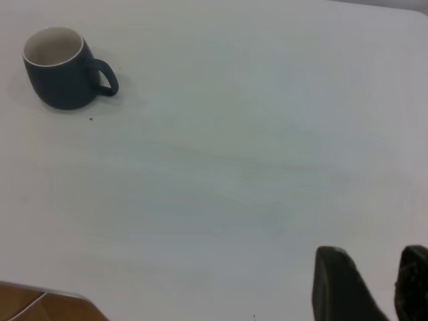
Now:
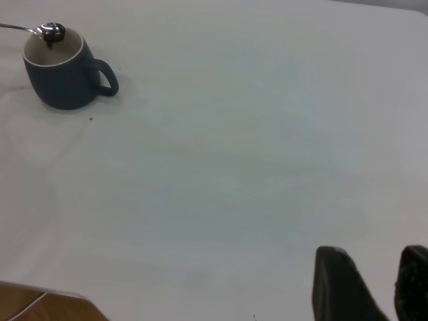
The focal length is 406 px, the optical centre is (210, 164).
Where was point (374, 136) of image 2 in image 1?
[374, 136]
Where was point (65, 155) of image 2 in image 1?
[65, 155]
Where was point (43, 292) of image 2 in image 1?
[43, 292]
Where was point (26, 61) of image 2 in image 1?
[26, 61]
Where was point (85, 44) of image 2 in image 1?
[85, 44]
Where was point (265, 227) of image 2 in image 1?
[265, 227]
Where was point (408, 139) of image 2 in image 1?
[407, 139]
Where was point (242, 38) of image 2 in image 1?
[242, 38]
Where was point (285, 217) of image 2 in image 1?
[284, 217]
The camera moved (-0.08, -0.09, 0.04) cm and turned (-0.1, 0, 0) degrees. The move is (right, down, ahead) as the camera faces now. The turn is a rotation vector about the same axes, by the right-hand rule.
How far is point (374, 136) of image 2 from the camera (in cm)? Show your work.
Match in image 1: (374, 136)
Lens distortion: small
Without the rotation = (374, 136) rotated by (0.1, 0, 0) degrees = (374, 135)
Disparity in y = 135 - 136 = -1 px, too small to triangulate
Depth: about 55.7 cm
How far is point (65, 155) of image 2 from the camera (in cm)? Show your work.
Match in image 1: (65, 155)
Lens distortion: small
Without the rotation = (65, 155) rotated by (0.1, 0, 0) degrees = (65, 154)
Disparity in y = 154 - 155 = -1 px, too small to triangulate
Depth: about 54.3 cm
